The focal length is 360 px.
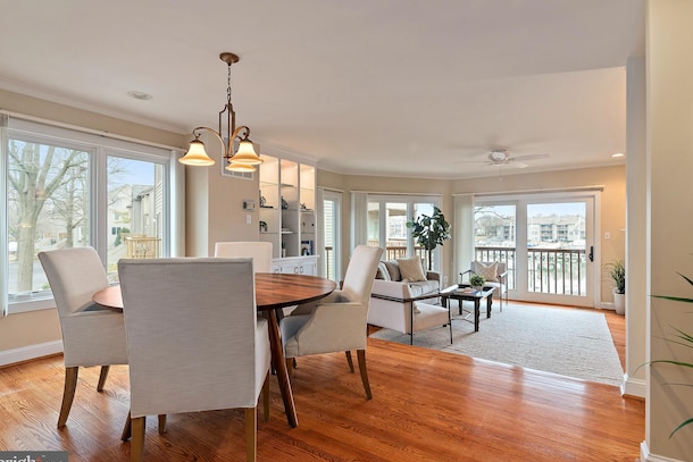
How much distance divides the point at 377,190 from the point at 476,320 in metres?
3.57

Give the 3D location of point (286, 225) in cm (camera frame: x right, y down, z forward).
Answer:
(-88, -8, 532)

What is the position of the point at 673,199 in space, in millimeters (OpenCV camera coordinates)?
(1443, -140, 1554)

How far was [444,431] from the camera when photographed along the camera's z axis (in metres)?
1.99

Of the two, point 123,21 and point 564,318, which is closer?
point 123,21

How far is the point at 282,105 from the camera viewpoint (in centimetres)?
342

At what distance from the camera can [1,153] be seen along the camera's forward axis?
2934 millimetres

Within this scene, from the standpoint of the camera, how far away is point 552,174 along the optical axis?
6.37 meters

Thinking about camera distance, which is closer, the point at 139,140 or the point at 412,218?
the point at 139,140

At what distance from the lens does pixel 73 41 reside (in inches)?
91.1

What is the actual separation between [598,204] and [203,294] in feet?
21.7

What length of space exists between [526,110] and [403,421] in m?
3.06

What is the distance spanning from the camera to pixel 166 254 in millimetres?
4211

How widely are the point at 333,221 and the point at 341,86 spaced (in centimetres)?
406

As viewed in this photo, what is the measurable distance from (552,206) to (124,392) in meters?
6.75

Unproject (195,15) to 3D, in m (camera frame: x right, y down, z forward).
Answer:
(-0.83, -1.19, 2.01)

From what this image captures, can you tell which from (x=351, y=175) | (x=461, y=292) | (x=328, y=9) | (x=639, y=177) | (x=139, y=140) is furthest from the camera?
(x=351, y=175)

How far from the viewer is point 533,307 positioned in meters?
6.10

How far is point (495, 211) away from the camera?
7064mm

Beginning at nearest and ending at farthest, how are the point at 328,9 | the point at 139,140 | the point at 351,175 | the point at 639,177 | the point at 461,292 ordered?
the point at 328,9, the point at 639,177, the point at 139,140, the point at 461,292, the point at 351,175

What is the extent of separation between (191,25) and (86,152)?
224 centimetres

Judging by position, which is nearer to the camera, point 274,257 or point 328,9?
point 328,9

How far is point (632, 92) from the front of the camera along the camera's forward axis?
2326 millimetres
